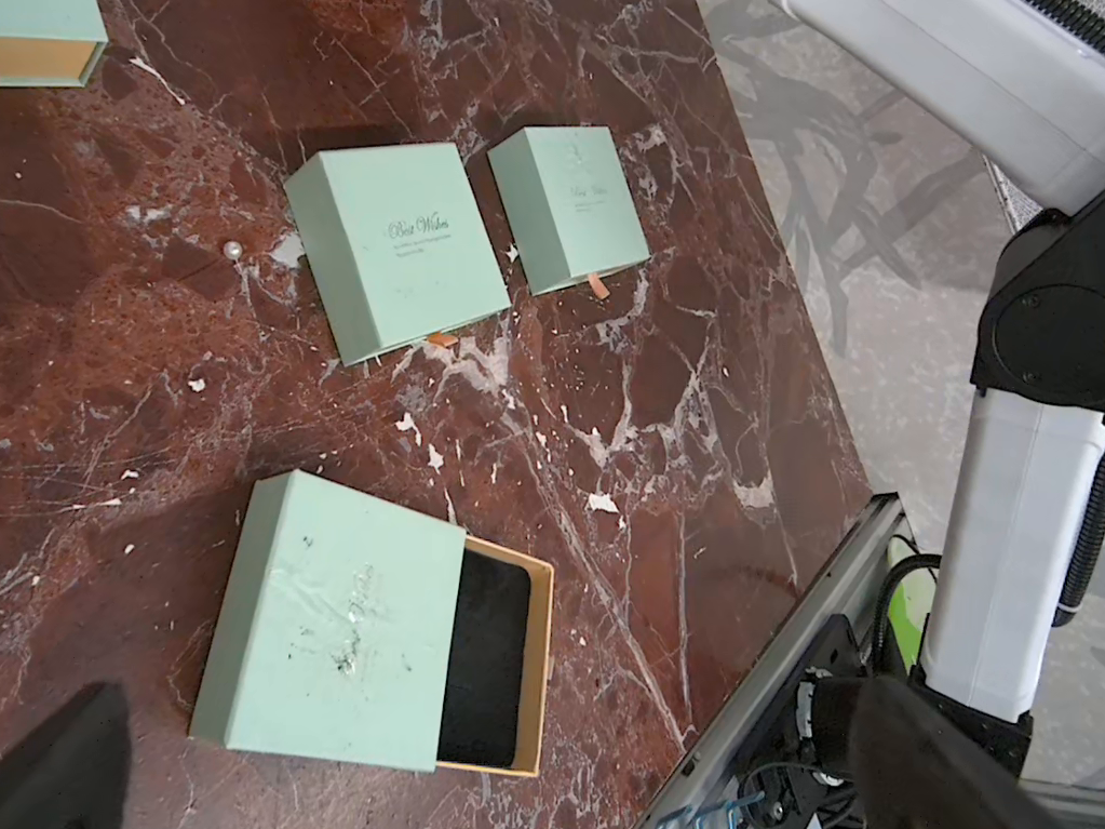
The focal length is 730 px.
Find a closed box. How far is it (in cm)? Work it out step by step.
Location: (399, 254)
Edges: (363, 148), (428, 336)
Span in the image = √((428 − 363)² + (336 − 148)²) = 199 px
Actual span ≈ 9.1 cm
Depth = focal length × actual span / span in the image = 730 × 9.1 / 199 = 33.4 cm
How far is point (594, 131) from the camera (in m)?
0.499
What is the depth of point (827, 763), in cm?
50.0
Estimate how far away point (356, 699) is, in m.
0.278
